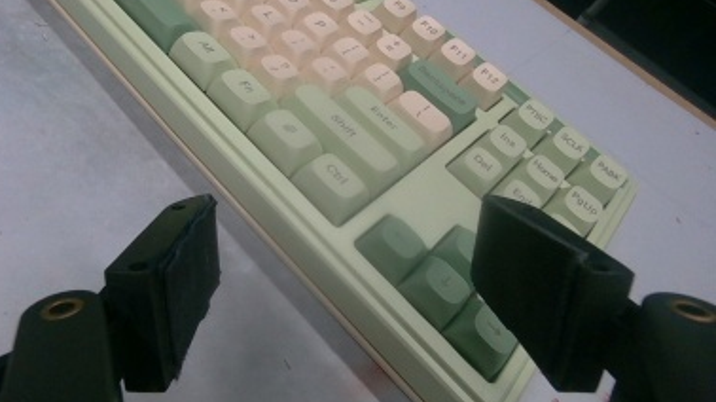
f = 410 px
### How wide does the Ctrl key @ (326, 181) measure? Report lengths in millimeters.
22

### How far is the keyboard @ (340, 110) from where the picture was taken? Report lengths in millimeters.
154

